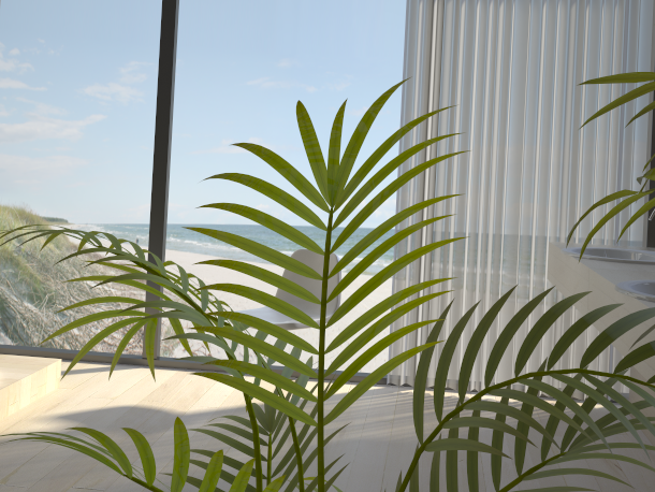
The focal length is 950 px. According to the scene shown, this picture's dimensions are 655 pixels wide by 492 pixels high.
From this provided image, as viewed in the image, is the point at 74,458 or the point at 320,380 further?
the point at 74,458

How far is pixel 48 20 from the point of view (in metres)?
14.0

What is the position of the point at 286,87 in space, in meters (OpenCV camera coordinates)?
(-0.66, -2.52, 14.99)

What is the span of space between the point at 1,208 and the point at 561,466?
39.1ft

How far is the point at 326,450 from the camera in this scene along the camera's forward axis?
3710mm

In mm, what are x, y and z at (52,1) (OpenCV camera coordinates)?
(-4159, -3676, 14037)

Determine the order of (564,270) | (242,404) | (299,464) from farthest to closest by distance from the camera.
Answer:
(242,404), (564,270), (299,464)

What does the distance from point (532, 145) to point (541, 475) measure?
3.65m

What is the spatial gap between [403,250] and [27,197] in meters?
10.7

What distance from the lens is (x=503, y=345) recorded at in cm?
106

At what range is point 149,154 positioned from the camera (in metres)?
14.8

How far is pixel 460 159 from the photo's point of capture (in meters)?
4.62

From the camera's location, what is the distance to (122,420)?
397cm

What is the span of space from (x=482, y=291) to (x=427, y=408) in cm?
63

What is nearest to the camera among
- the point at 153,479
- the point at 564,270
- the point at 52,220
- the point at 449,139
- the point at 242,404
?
the point at 153,479

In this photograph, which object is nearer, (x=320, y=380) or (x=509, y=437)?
(x=320, y=380)

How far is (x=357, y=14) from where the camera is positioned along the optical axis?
1484 centimetres

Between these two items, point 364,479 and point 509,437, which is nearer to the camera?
point 364,479

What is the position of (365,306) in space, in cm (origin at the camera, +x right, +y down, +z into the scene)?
(60, 94, 1521)

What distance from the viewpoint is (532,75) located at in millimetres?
4529

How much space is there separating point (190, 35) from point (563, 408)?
1429 cm

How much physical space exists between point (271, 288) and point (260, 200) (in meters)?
1.41

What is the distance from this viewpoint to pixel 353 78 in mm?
14933
